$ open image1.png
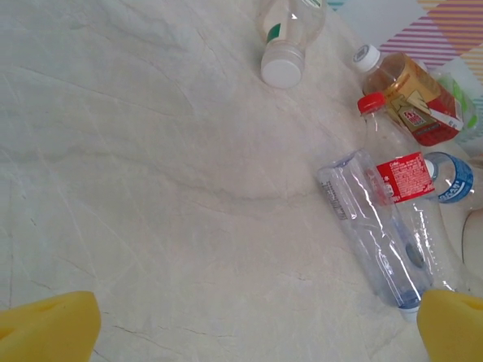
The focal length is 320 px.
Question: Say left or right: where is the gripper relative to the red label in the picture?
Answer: left

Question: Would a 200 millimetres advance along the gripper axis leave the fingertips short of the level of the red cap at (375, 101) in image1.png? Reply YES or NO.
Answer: YES

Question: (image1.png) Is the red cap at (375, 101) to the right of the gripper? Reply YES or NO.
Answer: YES

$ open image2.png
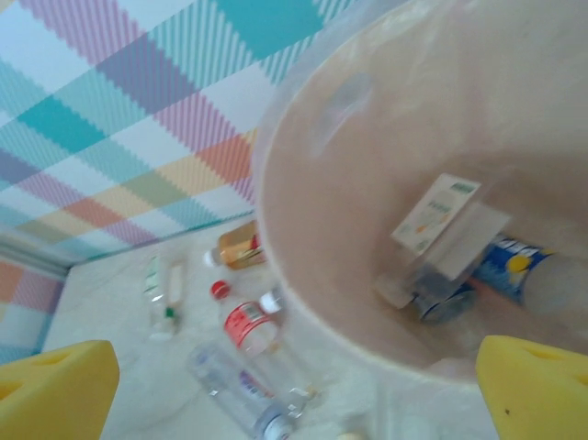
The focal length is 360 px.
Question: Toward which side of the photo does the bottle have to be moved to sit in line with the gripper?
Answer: right

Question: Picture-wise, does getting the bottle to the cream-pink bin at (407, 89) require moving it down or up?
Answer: up

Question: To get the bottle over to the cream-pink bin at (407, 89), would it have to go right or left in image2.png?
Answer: right

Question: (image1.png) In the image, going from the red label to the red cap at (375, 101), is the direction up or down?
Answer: up

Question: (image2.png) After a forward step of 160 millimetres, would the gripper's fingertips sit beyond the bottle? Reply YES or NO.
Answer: NO

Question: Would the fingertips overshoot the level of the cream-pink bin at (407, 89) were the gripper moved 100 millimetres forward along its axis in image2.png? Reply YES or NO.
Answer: NO

